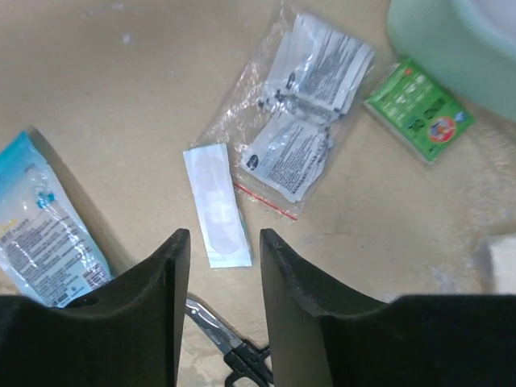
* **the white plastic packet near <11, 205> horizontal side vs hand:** Left.
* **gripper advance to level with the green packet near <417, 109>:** 8.8 cm.
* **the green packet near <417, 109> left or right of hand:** Right.
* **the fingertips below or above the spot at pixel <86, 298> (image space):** Above.
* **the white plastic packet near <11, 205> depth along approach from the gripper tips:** 7.6 cm.
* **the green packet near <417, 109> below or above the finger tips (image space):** Above.
